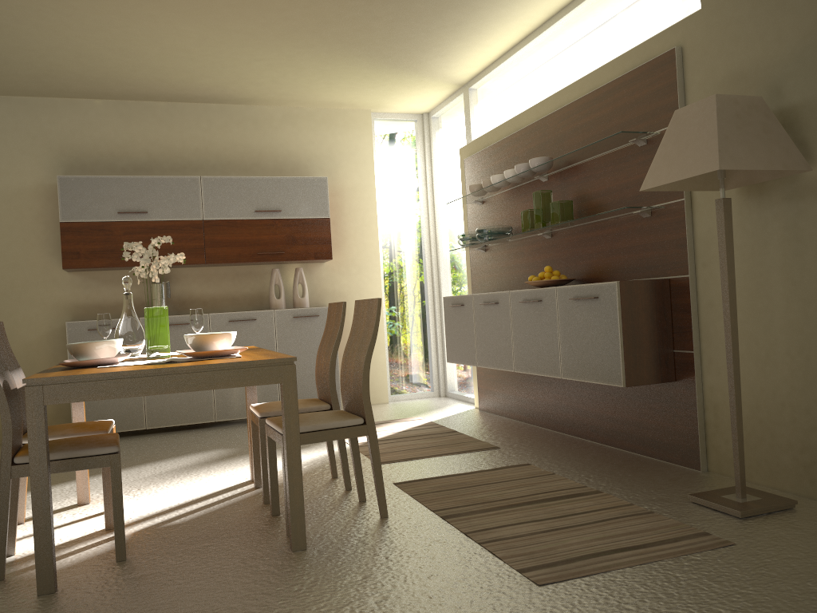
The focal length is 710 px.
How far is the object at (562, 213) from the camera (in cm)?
462.3
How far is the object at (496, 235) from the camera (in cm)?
552.0
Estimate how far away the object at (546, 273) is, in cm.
473.7
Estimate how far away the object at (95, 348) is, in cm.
314.5
